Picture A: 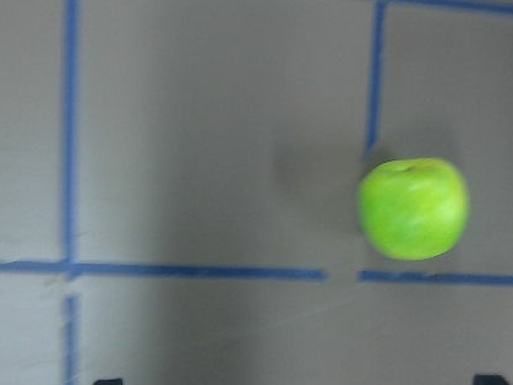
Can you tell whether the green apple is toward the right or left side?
right
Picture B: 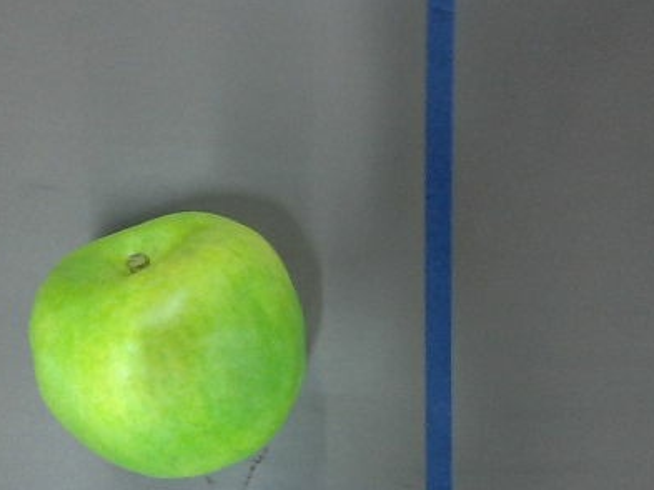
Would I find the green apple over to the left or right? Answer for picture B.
left
